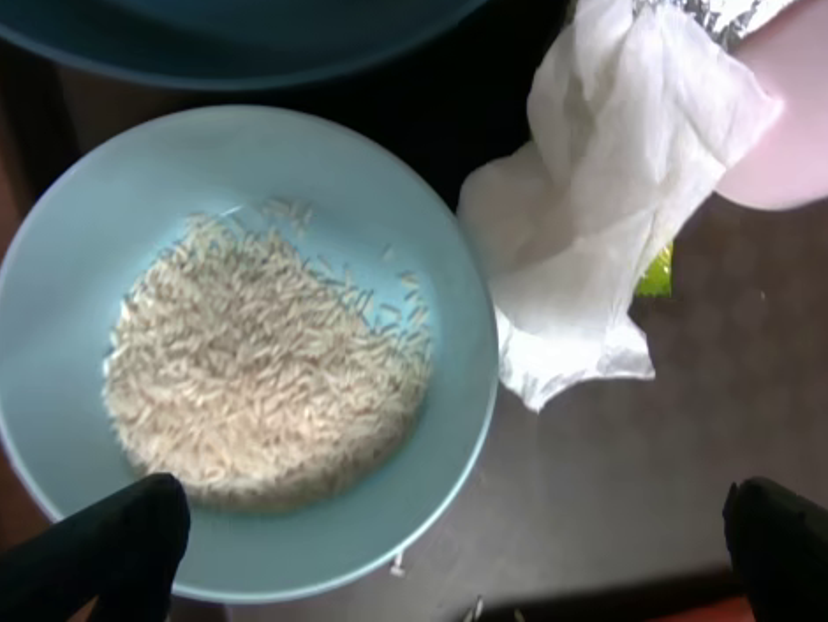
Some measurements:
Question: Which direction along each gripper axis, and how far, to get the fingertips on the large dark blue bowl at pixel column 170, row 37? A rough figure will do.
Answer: 8 cm to the left, then 7 cm up, then 11 cm forward

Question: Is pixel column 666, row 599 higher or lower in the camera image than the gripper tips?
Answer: lower

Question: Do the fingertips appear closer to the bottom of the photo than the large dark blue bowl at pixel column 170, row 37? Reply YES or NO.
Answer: YES

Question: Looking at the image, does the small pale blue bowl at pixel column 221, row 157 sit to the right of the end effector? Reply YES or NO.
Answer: NO

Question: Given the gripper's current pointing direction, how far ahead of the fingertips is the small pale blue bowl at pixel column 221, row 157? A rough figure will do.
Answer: about 7 cm

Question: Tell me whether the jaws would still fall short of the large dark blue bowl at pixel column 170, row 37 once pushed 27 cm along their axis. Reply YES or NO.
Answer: NO

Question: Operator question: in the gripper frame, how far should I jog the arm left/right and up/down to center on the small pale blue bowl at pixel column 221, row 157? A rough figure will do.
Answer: 6 cm to the left, then 4 cm up

